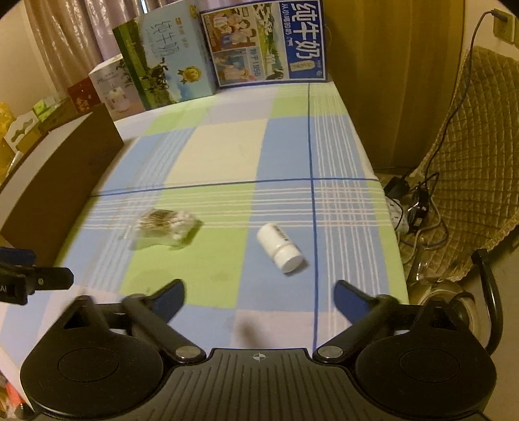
If the camera panned right, would the brown box at pixel (80, 141)'s distance from the centre of the view grow?
[A] no [B] yes
Answer: B
Does the right half of the photo contain more or less of the brown box at pixel (80, 141) than the left half?
[A] less [B] more
Answer: A
